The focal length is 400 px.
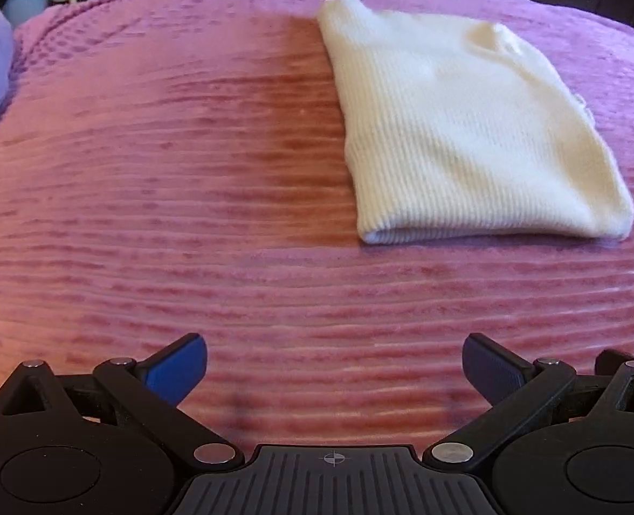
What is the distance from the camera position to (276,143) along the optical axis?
286mm

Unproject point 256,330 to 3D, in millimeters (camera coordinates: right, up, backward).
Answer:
(-32, -39, -212)

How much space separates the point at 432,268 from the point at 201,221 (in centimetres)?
14.5

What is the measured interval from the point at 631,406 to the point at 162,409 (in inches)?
4.36

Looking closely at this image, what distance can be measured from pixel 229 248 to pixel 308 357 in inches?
3.26

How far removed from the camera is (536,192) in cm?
21.4

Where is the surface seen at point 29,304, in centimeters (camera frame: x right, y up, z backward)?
(-19.2, -3.3, -21.9)

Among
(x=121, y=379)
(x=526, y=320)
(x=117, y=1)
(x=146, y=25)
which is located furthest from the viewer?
(x=117, y=1)

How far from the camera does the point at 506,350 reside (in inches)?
4.45

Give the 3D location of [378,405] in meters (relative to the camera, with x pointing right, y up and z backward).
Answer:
(0.030, -0.073, -0.188)

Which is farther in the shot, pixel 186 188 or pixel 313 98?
pixel 313 98

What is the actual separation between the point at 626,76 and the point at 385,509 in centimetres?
54.8

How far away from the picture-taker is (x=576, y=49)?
381 millimetres

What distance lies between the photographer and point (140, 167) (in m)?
0.28

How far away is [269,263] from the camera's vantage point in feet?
0.77

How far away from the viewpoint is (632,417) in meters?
0.06

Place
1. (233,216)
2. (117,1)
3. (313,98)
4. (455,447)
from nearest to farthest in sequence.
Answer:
(455,447)
(233,216)
(313,98)
(117,1)

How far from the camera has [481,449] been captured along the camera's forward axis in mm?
63

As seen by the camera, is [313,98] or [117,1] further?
[117,1]

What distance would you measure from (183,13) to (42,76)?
19.6 centimetres

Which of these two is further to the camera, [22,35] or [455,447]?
[22,35]

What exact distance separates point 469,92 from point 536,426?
0.24m

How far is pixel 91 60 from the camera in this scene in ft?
1.25
